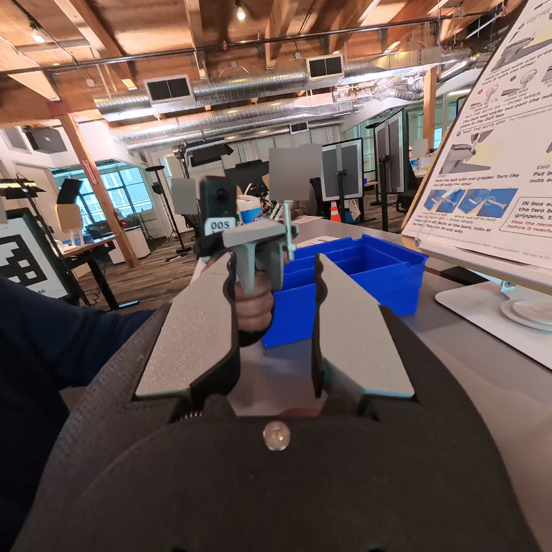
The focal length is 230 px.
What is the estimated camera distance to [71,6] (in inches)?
91.93

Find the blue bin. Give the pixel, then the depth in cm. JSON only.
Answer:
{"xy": [385, 276], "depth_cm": 34.9}

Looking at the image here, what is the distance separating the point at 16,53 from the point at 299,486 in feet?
17.94

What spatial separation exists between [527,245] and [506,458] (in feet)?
0.67

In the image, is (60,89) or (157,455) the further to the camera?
(60,89)

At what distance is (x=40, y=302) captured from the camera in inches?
13.41

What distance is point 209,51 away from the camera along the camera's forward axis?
3.91m

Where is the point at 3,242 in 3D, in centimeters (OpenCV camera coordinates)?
(-78.7, -9.6, 66.9)

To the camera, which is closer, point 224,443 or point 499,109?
point 224,443

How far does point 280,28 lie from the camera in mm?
3343

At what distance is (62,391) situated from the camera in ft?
1.50

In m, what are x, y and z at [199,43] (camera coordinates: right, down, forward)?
(-1.081, -3.292, 3.280)

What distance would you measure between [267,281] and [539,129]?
1.143 ft

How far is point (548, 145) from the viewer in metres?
0.25

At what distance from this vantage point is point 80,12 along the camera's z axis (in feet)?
8.06

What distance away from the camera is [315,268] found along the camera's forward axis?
126mm

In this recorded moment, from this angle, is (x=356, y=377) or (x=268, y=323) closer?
(x=356, y=377)

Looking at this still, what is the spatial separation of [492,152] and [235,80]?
4797mm
